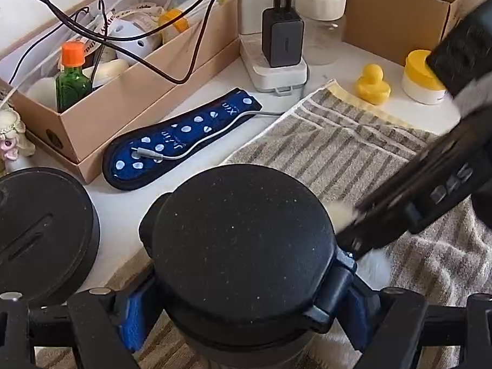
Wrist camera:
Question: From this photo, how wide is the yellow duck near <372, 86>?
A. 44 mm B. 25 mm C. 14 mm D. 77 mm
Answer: A

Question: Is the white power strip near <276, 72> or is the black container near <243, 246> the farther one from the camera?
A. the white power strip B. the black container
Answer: A

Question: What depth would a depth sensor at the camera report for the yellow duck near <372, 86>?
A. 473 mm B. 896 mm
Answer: A

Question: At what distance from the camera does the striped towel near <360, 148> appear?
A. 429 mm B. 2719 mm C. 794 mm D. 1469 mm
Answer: A

